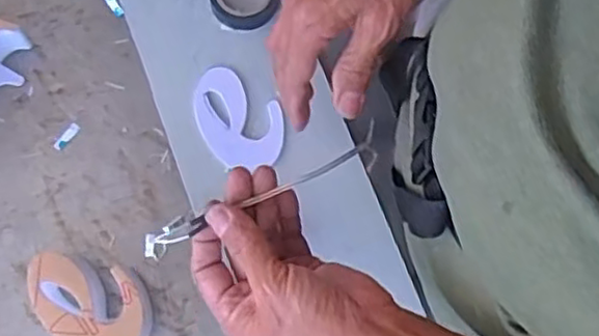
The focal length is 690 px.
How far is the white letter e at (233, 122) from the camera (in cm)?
56.4
